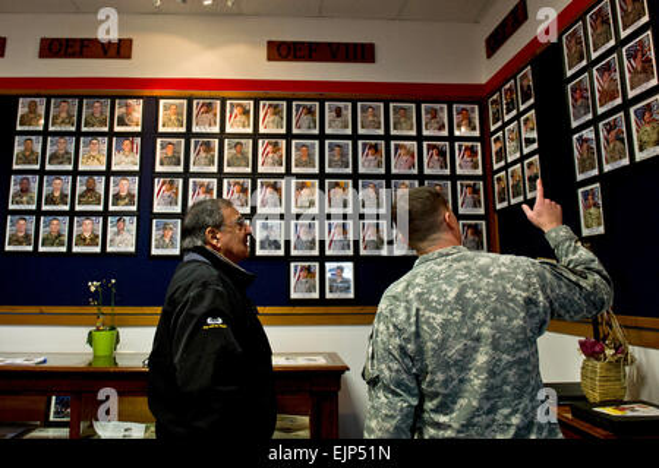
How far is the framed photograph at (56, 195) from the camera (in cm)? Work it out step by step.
Endpoints: (56, 175), (56, 210)
Physical span ≈ 28.2 cm
Span in pixels = 210 - 175 = 35 px
Focal length ≈ 430 px
Distance from the camera = focal length * physical span / span in pixels = 430 * 28.2 / 35 = 346.5 cm
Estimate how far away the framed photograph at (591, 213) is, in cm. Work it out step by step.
Endpoints: (588, 185), (593, 236)
Physical span ≈ 28.1 cm
Span in pixels = sqrt((593 - 588)^2 + (236 - 185)^2) = 51 px
Distance from the camera = focal length * physical span / span in pixels = 430 * 28.1 / 51 = 236.9 cm
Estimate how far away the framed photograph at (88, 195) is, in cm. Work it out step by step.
Endpoints: (89, 175), (89, 211)
Physical span ≈ 28.7 cm
Span in pixels = 211 - 175 = 36 px
Distance from the camera = focal length * physical span / span in pixels = 430 * 28.7 / 36 = 342.8 cm
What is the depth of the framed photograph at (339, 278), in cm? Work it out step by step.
Endpoints: (340, 261), (340, 299)
Physical span ≈ 30.3 cm
Span in pixels = 299 - 261 = 38 px
Distance from the camera = focal length * physical span / span in pixels = 430 * 30.3 / 38 = 342.9 cm
